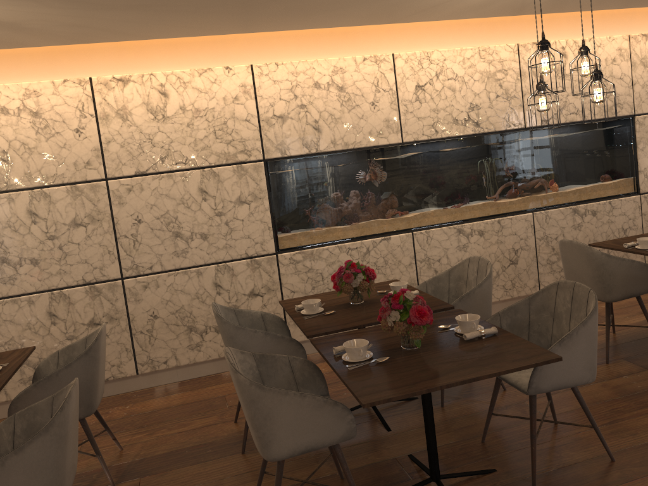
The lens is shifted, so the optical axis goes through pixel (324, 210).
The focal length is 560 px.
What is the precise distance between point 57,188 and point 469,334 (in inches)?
128

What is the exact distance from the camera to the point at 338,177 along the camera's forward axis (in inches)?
191

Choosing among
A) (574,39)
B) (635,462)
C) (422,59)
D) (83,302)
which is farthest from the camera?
(574,39)

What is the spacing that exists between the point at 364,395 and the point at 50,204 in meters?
3.12

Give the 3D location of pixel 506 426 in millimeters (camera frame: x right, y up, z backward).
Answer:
(1063, -1257, -3262)

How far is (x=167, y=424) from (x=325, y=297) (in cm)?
139

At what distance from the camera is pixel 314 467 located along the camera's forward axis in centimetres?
308

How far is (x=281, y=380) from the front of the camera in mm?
2815

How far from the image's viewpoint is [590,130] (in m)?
5.46

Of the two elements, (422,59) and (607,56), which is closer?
(422,59)

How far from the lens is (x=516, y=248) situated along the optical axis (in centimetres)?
531

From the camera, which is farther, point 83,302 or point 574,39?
point 574,39

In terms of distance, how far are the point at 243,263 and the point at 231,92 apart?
1.41 m

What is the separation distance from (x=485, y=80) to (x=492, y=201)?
1119 millimetres

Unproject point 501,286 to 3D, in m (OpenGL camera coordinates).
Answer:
(1.68, -0.72, -5.29)

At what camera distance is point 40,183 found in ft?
13.9

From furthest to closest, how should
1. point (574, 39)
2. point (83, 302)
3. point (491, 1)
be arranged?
point (574, 39)
point (83, 302)
point (491, 1)

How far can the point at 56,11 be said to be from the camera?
10.1 feet

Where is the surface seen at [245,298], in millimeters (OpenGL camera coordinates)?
(-654, -736, -4687)

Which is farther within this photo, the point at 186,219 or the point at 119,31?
the point at 186,219

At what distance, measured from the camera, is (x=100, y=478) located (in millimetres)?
3242

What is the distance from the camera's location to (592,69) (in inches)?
139

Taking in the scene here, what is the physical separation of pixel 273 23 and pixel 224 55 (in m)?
0.77
